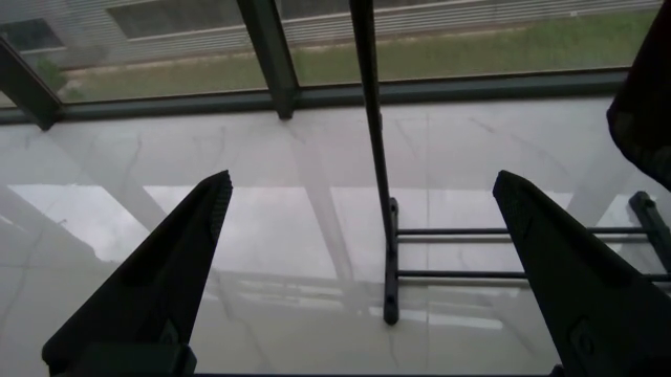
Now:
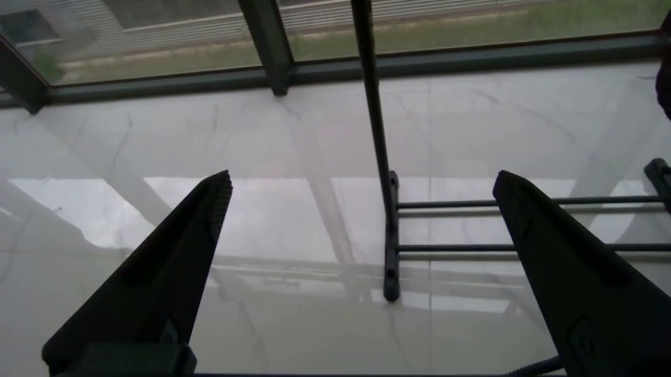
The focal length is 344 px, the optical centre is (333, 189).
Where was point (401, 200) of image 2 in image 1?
[400, 226]
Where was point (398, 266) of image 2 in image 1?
[398, 291]
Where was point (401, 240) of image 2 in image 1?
[400, 265]
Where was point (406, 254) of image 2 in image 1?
[405, 279]
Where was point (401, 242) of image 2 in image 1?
[400, 267]
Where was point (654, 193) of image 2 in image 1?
[638, 224]
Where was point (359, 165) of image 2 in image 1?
[359, 188]
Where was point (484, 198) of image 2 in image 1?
[481, 226]
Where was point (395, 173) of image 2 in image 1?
[395, 199]
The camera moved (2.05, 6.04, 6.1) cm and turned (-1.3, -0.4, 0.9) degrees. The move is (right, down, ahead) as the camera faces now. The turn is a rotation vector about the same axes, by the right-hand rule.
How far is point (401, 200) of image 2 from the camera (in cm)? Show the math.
In image 1: (400, 226)
Lens distortion: small
Corrected for the turn = (400, 226) rotated by (1.3, 0.4, -0.9) degrees = (403, 217)
Parallax in y = 217 - 200 = 17 px
Pixels from centre = 217 - 189 = 28 px
Depth = (focal length × move down - pixels from centre × move ahead) / parallax = (344 × 6.04 - 28 × 6.1) / 17 = (2077.76 - 170.8) / 17 = 1906.96 / 17 = 112.2 cm
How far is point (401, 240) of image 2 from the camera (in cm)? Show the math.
In image 1: (400, 265)
Lens distortion: small
Corrected for the turn = (400, 265) rotated by (1.3, 0.4, -0.9) degrees = (403, 256)
Parallax in y = 256 - 240 = 16 px
Pixels from centre = 256 - 189 = 67 px
Depth = (focal length × move down - pixels from centre × move ahead) / parallax = (344 × 6.04 - 67 × 6.1) / 16 = (2077.76 - 408.7) / 16 = 1669.06 / 16 = 104.3 cm
